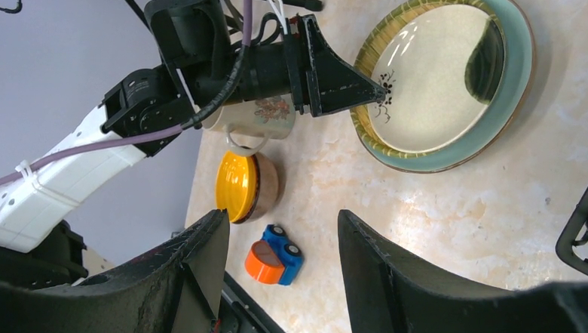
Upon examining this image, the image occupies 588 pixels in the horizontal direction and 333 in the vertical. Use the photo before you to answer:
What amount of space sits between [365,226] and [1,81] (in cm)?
80.2

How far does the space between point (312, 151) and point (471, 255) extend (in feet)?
0.874

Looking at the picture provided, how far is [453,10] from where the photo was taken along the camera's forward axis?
0.327 m

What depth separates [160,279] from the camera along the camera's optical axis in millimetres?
72

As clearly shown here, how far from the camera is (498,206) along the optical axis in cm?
30.7

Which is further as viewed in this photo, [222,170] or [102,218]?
[102,218]

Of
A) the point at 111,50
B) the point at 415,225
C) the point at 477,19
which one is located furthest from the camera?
the point at 111,50

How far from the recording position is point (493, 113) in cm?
29.8

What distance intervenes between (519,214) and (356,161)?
0.198 m

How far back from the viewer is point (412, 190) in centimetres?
37.6

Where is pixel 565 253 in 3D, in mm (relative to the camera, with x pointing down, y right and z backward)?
(56, 174, -208)

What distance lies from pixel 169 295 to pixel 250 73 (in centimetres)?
29.2

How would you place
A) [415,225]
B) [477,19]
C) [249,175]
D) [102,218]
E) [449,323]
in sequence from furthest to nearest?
[102,218], [249,175], [415,225], [477,19], [449,323]

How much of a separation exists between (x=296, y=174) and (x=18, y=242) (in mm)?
365

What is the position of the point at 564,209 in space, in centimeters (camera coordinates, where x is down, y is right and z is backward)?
(3.6, 22.4, -27.0)

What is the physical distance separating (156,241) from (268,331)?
1.573ft

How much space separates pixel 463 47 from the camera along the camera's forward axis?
0.323 meters

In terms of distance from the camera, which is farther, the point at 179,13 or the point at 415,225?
the point at 415,225

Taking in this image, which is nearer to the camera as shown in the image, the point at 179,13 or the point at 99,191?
the point at 179,13

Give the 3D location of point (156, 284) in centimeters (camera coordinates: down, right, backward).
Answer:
(2.5, -2.9, -6.8)

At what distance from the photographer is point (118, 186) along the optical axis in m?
0.789

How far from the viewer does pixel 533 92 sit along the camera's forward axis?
11.65 inches

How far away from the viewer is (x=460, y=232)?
1.084 ft
